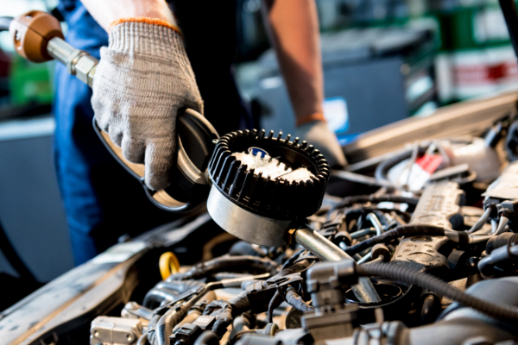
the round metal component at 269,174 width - 10.7 centimetres.
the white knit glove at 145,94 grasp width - 11.5 centimetres.
